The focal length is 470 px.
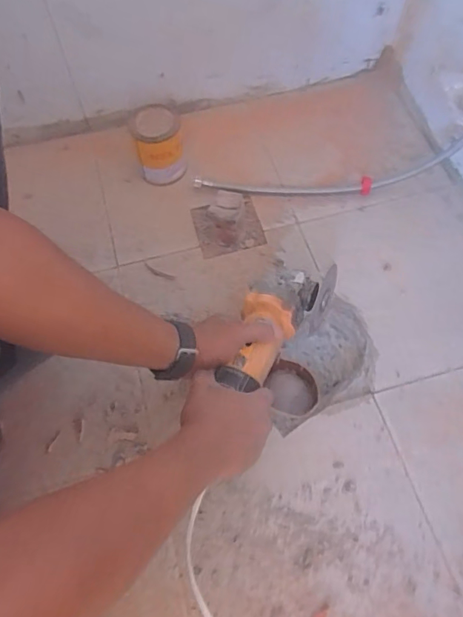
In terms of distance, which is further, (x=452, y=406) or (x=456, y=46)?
(x=456, y=46)

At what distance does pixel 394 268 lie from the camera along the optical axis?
73.1cm

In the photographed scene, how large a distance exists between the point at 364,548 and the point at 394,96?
2.542 ft

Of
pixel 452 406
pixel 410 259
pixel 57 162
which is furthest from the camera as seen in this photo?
pixel 57 162

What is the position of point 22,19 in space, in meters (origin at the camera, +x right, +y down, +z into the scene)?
(-0.308, -0.426, 0.690)

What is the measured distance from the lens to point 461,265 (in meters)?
0.73

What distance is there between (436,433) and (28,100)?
825 millimetres

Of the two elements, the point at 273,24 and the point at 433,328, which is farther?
the point at 273,24

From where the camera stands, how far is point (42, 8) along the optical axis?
68.2 centimetres

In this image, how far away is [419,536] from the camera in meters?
0.56

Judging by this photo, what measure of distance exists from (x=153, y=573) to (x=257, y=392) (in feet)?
0.79

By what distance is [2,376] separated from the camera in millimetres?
643

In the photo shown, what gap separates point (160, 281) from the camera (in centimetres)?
72.4

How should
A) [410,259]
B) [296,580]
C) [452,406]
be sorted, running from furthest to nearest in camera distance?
[410,259]
[452,406]
[296,580]

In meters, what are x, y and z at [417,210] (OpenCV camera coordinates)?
(0.306, -0.162, 0.768)

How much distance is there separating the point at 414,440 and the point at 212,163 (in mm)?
563

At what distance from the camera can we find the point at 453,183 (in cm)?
77.5

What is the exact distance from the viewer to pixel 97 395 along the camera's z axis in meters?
0.64

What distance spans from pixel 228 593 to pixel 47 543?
0.32 metres

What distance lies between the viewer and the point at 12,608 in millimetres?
247

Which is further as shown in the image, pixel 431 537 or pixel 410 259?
pixel 410 259

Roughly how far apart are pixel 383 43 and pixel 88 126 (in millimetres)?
567

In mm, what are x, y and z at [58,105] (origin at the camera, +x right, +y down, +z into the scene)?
(-302, -354, 817)
